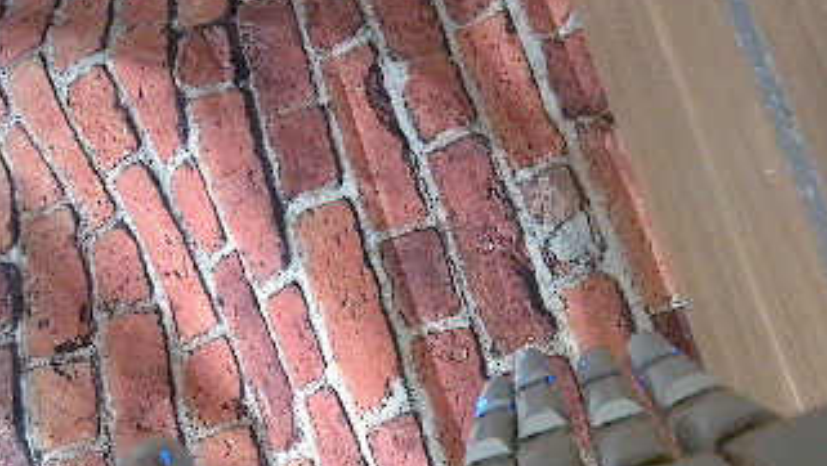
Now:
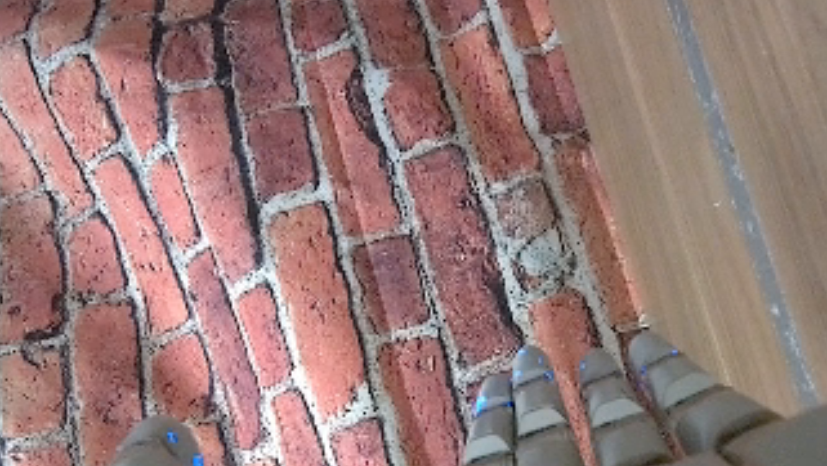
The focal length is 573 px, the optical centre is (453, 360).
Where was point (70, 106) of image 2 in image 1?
[89, 117]
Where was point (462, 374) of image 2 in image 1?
[496, 363]
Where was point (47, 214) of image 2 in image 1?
[70, 227]
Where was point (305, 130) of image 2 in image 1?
[326, 127]
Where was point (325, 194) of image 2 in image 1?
[350, 190]
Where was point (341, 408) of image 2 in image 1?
[376, 403]
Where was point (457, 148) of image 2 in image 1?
[480, 137]
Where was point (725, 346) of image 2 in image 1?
[775, 318]
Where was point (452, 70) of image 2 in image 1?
[470, 60]
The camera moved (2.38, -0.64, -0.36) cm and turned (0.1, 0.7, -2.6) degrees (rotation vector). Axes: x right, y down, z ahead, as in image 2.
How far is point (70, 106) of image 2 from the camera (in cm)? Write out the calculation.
In image 1: (89, 117)
Lens distortion: small, but non-square pixels can throw off triangulation
Estimated depth ≈ 60.5 cm
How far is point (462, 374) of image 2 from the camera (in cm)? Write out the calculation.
In image 1: (496, 363)
Lens distortion: small
Without the rotation = (496, 363) rotated by (-0.1, -0.7, 2.6) degrees = (489, 366)
Shift in x = 489 - 462 = 27 px
Pixels from centre = 489 - 453 = 36 px
Depth = (focal length × move right - pixels from centre × move ahead) / shift = (573 × 2.38 - 36 × (-0.36)) / 27 = (1363.74 - (-12.96)) / 27 = 1376.7 / 27 = 51.0 cm
